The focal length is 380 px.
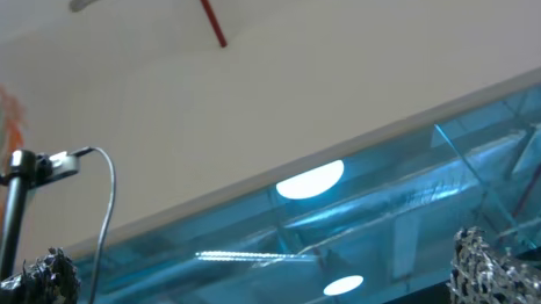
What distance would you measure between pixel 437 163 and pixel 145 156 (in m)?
1.248

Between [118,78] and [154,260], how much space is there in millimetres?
866

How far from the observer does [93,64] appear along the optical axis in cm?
173.2

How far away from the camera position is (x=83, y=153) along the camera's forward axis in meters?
0.476

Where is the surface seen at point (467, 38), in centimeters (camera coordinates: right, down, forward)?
(70.0, -40.4, 135.2)

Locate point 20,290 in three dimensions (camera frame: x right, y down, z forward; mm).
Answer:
(-50, 28, 74)

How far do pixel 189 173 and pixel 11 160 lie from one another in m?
0.947

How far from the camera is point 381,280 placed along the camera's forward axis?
89.35 inches

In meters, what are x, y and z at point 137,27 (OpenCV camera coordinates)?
(-0.629, -0.591, 1.736)

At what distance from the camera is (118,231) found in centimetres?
133.3

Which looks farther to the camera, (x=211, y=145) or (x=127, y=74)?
(x=127, y=74)

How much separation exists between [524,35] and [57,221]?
72.42 inches

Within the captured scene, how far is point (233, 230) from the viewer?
1758 millimetres

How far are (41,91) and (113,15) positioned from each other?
501 mm

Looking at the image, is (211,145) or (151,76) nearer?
(211,145)

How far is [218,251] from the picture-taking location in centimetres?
181.7

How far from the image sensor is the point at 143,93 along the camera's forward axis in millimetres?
1624

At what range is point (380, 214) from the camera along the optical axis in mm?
1846

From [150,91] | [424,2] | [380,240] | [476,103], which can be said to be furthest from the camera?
[380,240]

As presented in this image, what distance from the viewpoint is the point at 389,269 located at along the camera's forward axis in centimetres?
221.3

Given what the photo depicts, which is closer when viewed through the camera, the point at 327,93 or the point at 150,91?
the point at 327,93

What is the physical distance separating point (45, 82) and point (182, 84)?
71.7 cm

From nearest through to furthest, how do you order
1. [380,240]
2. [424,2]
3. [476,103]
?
1. [476,103]
2. [424,2]
3. [380,240]
